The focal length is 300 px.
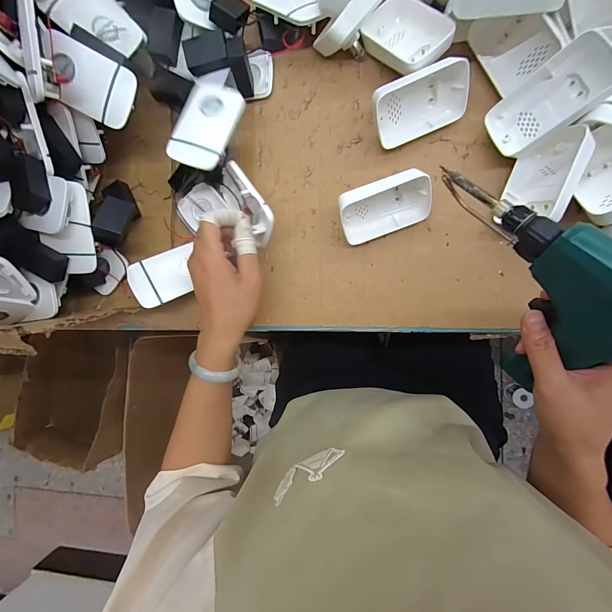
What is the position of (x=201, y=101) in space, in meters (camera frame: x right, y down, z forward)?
(-0.113, -0.222, 0.330)

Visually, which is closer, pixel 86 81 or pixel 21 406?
pixel 86 81

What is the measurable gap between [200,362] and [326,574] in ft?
0.699

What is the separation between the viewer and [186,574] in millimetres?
208

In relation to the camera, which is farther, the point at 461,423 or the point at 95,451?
the point at 95,451

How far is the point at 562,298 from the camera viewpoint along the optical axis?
21.7cm

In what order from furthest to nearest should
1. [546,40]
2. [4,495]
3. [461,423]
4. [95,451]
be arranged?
1. [4,495]
2. [95,451]
3. [461,423]
4. [546,40]

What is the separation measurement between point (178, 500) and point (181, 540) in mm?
39

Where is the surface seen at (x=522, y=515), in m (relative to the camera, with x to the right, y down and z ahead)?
(0.148, 0.144, 0.209)

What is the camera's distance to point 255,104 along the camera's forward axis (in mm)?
382

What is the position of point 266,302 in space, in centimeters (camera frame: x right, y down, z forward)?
(-4.9, -0.4, 37.7)

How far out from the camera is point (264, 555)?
201 millimetres

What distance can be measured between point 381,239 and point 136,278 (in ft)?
0.940

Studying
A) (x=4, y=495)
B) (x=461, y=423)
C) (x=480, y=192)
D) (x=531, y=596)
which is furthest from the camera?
(x=4, y=495)

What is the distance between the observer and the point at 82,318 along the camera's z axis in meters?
0.335

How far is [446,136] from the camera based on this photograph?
346 millimetres

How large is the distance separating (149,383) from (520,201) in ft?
2.975

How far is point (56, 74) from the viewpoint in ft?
0.971

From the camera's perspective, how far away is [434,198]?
34.3 cm

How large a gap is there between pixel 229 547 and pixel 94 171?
0.425 m

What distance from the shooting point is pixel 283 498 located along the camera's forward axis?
0.237 metres

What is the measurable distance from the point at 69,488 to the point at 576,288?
178.5 cm
